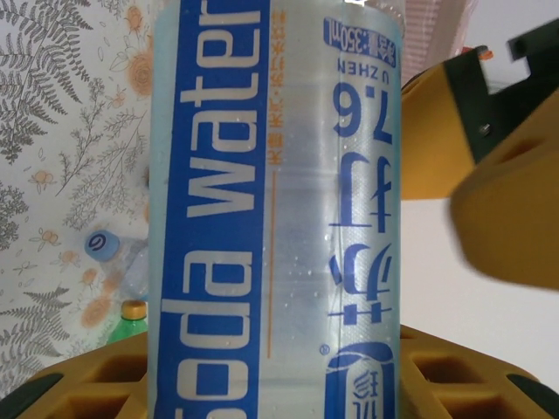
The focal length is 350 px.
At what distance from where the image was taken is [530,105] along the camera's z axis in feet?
0.435

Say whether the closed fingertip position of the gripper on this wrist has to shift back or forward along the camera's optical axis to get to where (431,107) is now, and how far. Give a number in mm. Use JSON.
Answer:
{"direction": "forward", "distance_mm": 44}

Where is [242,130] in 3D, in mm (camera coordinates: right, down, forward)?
(-6, -13, 56)

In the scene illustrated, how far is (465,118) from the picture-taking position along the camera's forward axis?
5.48 inches

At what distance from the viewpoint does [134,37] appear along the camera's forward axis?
0.356 meters

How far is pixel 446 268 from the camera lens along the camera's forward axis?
704 millimetres

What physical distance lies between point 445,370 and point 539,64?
0.130m

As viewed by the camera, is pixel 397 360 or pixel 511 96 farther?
pixel 511 96

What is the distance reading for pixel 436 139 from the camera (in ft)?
0.459

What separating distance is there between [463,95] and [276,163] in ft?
0.385

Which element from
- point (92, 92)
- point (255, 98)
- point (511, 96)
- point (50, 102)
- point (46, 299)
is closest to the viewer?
point (255, 98)

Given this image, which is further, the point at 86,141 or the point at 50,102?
the point at 86,141

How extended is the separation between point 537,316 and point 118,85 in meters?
0.790

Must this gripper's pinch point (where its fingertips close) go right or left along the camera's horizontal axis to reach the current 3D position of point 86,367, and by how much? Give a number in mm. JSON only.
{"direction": "left", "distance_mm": 38}

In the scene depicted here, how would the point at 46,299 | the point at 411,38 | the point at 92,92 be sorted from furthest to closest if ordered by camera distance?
the point at 411,38 > the point at 46,299 > the point at 92,92

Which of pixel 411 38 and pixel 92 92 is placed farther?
pixel 411 38

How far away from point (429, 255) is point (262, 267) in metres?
0.743

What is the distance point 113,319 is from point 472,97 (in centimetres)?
48.0

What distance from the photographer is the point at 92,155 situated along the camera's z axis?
1.162ft

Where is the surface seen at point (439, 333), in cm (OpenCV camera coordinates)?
(31.2, 24.4, 66.9)

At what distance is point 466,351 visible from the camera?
6.9 cm

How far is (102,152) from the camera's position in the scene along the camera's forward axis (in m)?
0.364

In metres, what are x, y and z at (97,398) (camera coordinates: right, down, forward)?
(-0.030, 0.031, 0.056)

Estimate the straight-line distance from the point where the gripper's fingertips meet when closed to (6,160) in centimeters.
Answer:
30.6

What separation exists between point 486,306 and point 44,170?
74.8 centimetres

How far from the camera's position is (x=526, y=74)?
0.697 m

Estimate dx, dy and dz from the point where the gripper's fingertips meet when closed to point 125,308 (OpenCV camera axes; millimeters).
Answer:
(-205, 97, 357)
